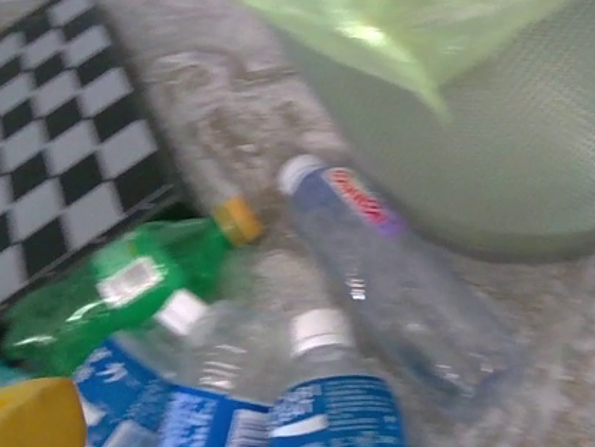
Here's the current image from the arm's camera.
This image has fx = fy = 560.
Ranking the point at (x=378, y=332) and the point at (x=309, y=418) by depth, the farther comes out as the point at (x=378, y=332).
Ranking the point at (x=359, y=117) and the plastic bottles near (x=395, y=289) by depth, the farther comes out as the plastic bottles near (x=395, y=289).
Ranking the point at (x=382, y=113) and the point at (x=421, y=178) by depth, the farther comes out as the point at (x=421, y=178).
A string stretched from the plastic bottles near (x=395, y=289) to the point at (x=359, y=117) would measure 0.094 m.
Looking through the camera, the point at (x=464, y=211) is about 0.264 m away.
From the look of it, the point at (x=474, y=330) is 0.261 m from the camera.
A string stretched from the point at (x=378, y=332) to the point at (x=309, y=418) would measure 0.062 m.
Measured point to point, the point at (x=382, y=113) and the point at (x=474, y=330) are 0.118 m apart.
